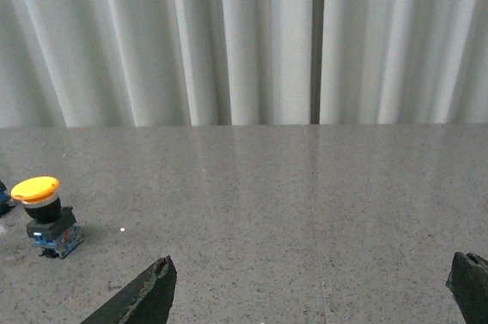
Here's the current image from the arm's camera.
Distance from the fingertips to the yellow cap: 31.4 centimetres.
